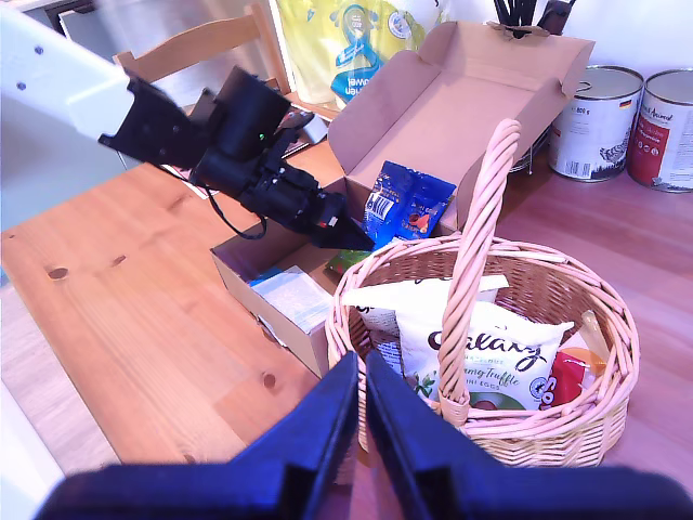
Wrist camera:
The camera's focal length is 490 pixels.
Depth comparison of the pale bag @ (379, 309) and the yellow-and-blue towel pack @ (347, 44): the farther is the yellow-and-blue towel pack.
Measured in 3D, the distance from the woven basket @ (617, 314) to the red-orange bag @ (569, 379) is 5.5 cm.
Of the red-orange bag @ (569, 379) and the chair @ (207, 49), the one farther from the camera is the chair.
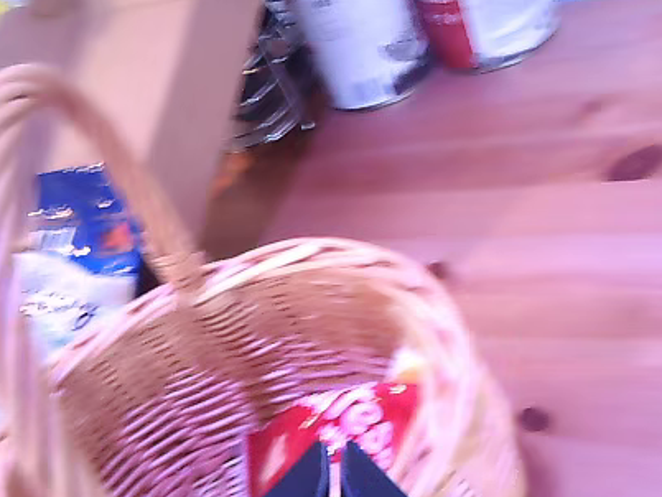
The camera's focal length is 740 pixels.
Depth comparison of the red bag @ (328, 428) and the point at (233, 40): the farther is the point at (233, 40).
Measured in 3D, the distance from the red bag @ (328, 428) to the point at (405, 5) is 37.3 cm.
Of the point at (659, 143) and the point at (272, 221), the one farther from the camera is the point at (272, 221).
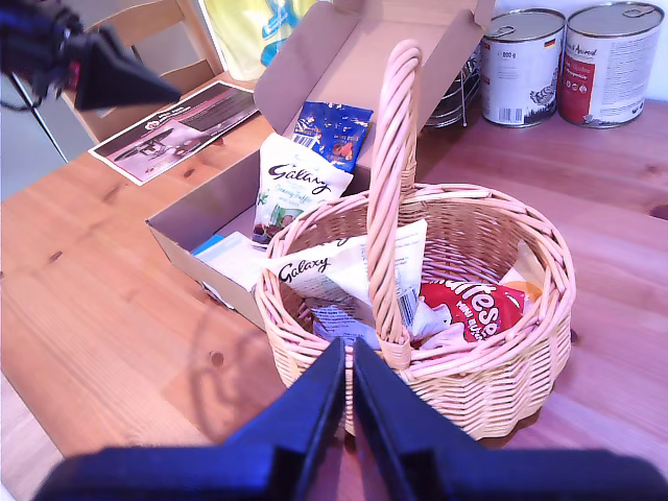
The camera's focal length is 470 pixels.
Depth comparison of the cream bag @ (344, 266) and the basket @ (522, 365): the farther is the cream bag.
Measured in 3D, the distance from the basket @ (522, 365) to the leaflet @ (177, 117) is 78.1 cm.
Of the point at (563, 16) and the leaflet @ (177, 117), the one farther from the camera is the leaflet @ (177, 117).
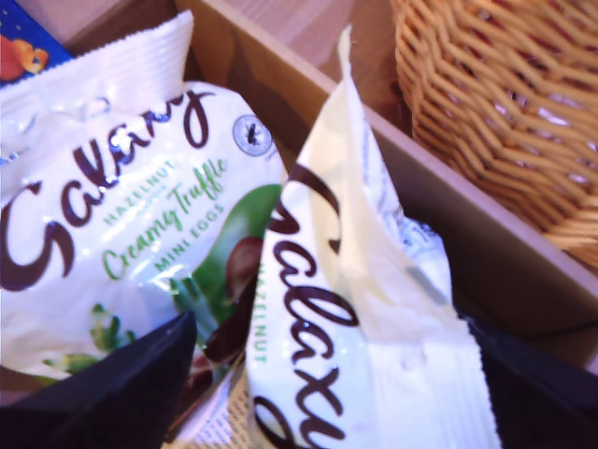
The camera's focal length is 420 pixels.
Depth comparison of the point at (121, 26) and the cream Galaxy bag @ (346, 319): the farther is the point at (121, 26).
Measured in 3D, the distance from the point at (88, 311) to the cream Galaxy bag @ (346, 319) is 7.0 cm.
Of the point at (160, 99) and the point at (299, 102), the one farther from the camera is the point at (299, 102).
